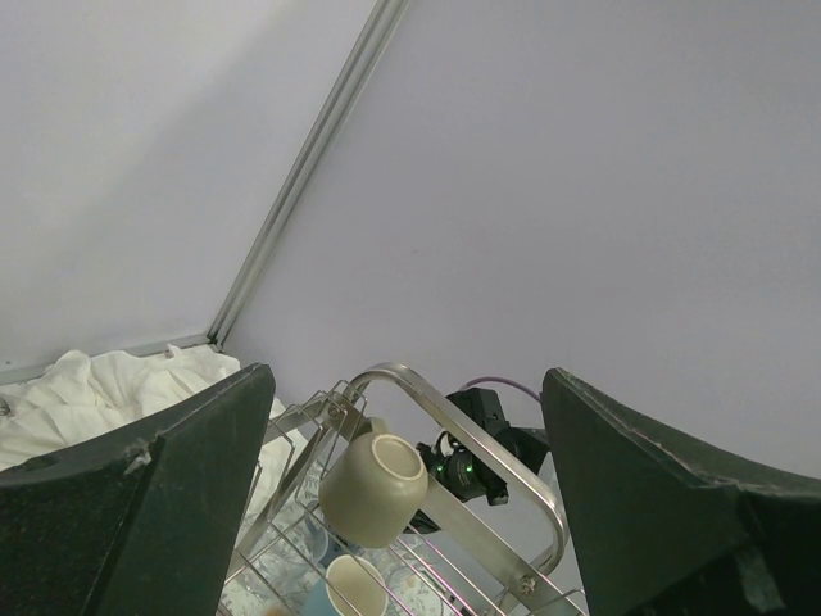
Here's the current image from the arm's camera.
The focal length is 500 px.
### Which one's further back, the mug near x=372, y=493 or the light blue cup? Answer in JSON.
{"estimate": "light blue cup"}

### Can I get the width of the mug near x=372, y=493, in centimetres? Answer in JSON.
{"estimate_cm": 6.0}

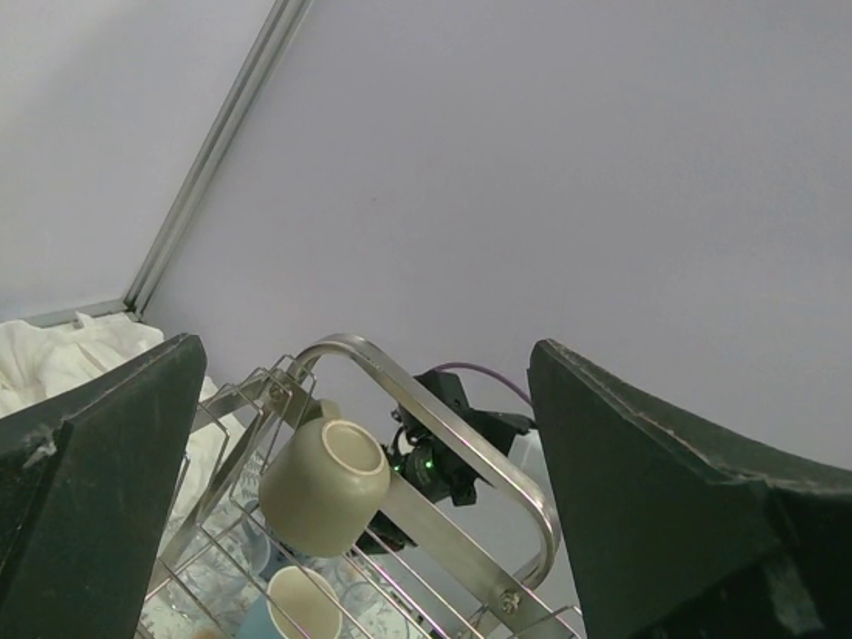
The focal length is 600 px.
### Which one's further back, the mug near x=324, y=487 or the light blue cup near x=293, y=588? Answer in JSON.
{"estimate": "light blue cup"}

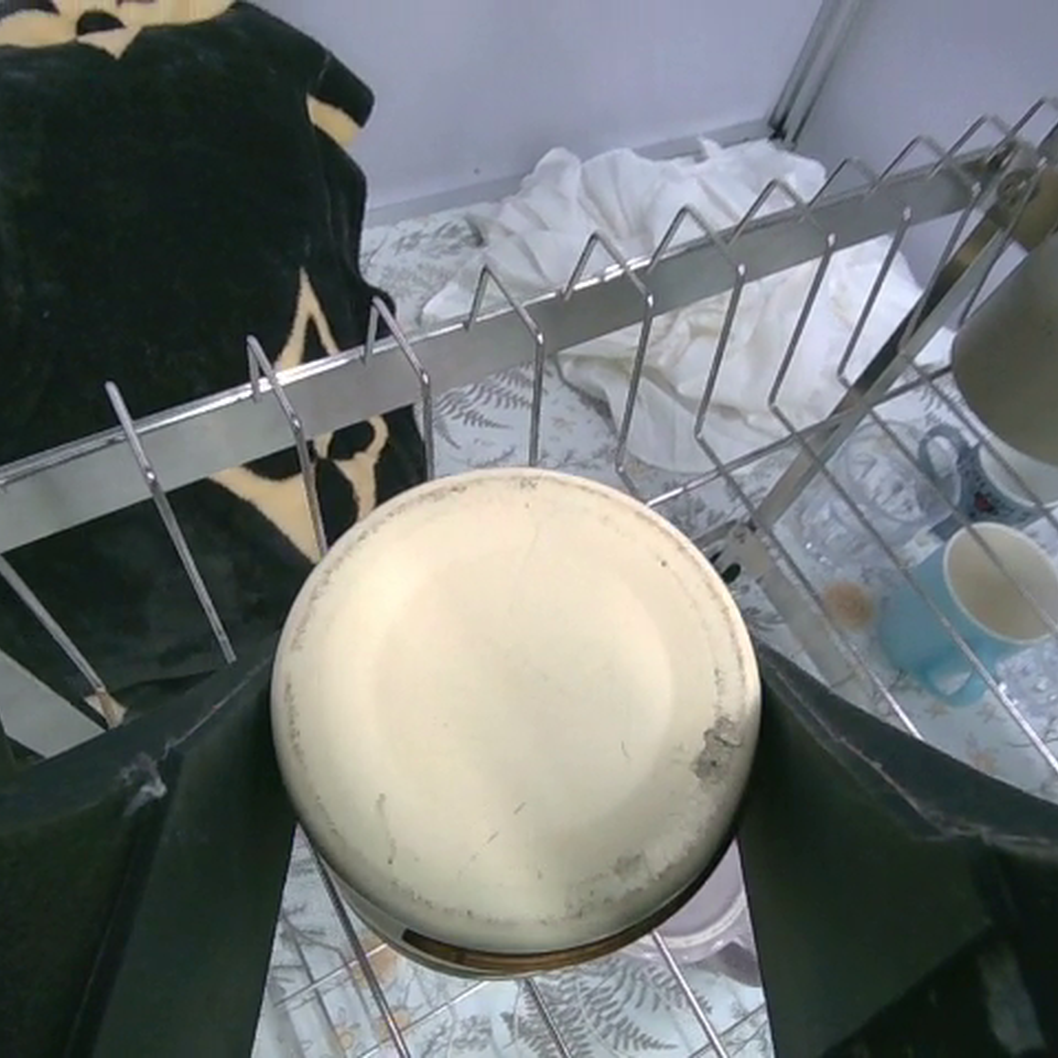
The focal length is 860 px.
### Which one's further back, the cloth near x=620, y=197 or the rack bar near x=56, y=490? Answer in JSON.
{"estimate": "cloth"}

